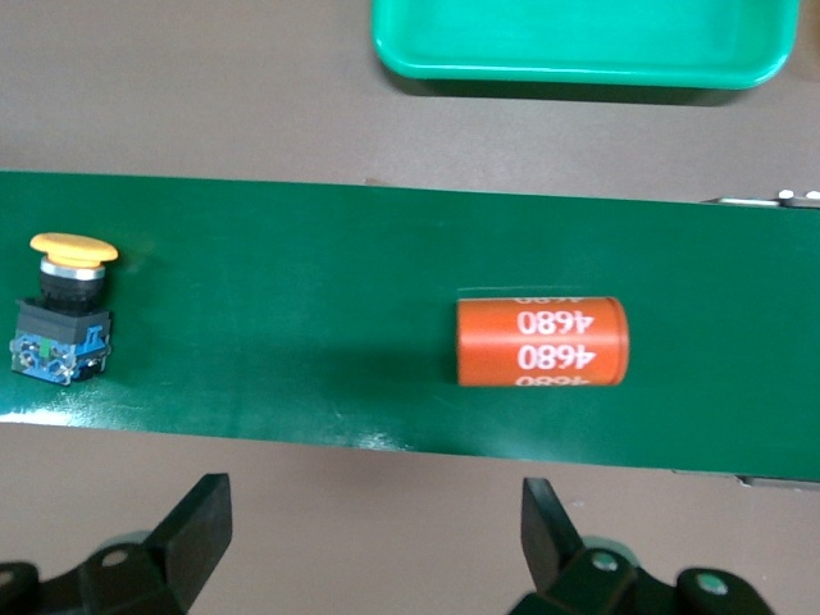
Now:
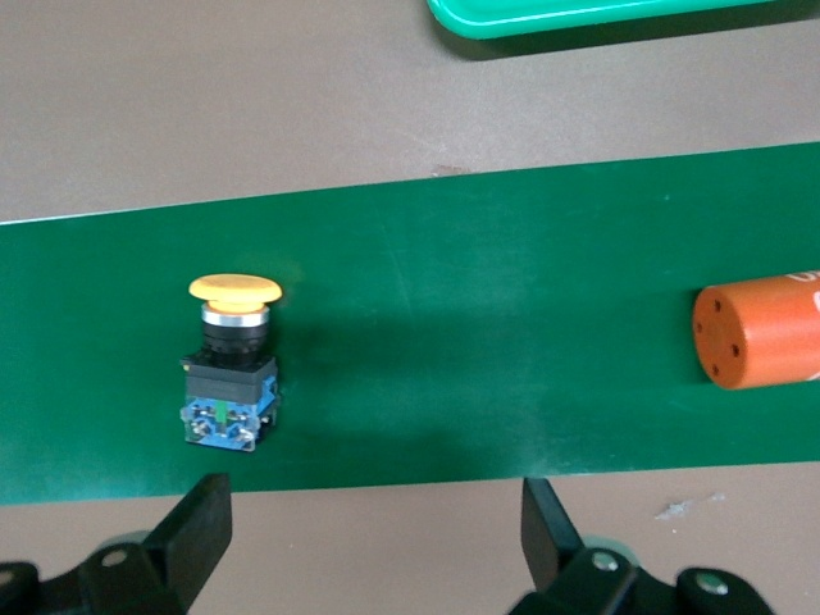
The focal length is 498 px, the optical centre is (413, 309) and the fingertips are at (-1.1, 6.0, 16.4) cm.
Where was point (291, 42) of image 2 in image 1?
[258, 56]
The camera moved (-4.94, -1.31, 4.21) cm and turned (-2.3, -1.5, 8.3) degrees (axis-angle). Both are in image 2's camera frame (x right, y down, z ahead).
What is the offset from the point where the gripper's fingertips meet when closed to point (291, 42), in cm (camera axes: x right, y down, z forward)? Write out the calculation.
In image 1: (258, 56)
Lens distortion: small
Without the rotation = (258, 56) rotated by (2.3, 1.5, -8.3) degrees = (233, 57)
Disparity in x = 233 - 291 = -58 px
Pixels from centre = 233 - 413 = -180 px
Depth = (focal length * move right - pixels from centre * move ahead) / disparity = (498 * (-4.94) - (-180) * 4.21) / (-58) = (-2460.12 - (-757.8)) / (-58) = -1702.32 / (-58) = 29.4 cm
Right of the camera: about -7.3 cm
Down from the camera: about -16.0 cm
From the fingertips = (right, down, depth) - fingertips = (-7.3, -16.0, 29.4) - (-1.1, 6.0, 16.4) = (-6.2, -22.0, 13.0) cm
Would closing now pinch that exact spot? no
